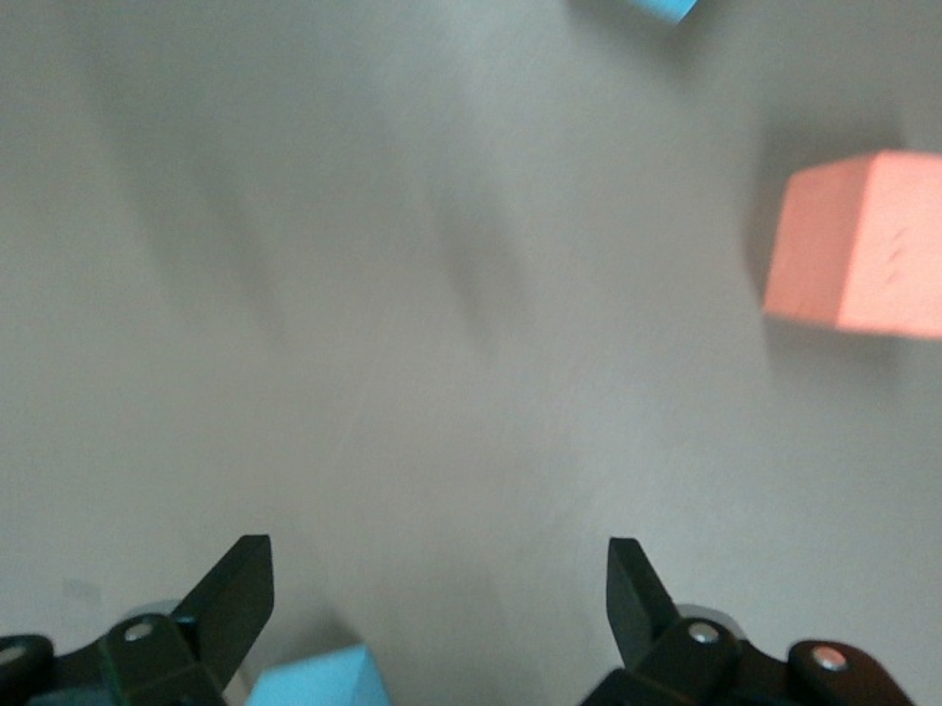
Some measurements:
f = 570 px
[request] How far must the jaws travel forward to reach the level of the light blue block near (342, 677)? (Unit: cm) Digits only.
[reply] 10.9
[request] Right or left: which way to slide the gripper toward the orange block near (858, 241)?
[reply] right
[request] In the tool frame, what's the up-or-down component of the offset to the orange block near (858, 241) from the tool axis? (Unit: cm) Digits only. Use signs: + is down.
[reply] -10.1
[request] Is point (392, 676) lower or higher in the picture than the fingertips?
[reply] lower
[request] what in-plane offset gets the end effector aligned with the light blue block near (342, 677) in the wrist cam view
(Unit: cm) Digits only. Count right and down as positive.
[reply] (-5.6, 10.7)
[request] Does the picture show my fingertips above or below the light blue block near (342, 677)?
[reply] above
